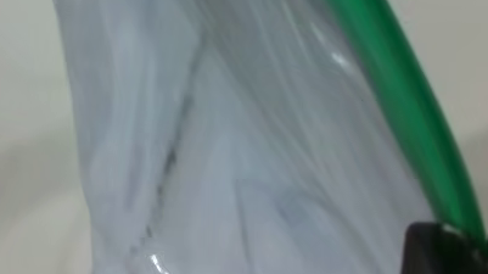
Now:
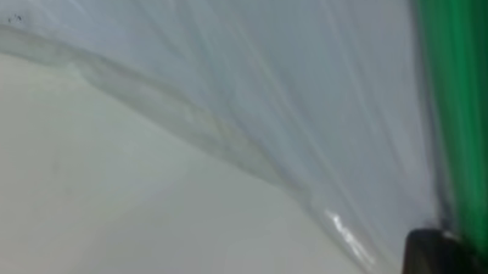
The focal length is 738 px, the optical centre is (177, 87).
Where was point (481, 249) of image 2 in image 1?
on the gripper
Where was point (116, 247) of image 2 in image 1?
out of view
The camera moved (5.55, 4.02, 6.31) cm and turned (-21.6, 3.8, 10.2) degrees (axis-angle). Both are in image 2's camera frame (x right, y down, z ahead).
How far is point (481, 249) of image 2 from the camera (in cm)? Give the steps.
Match in image 1: it moves with the camera, so can't triangulate
Depth ≈ 11.5 cm
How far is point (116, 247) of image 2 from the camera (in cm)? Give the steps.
Match in image 1: out of view, so can't triangulate
Depth ≈ 23.3 cm
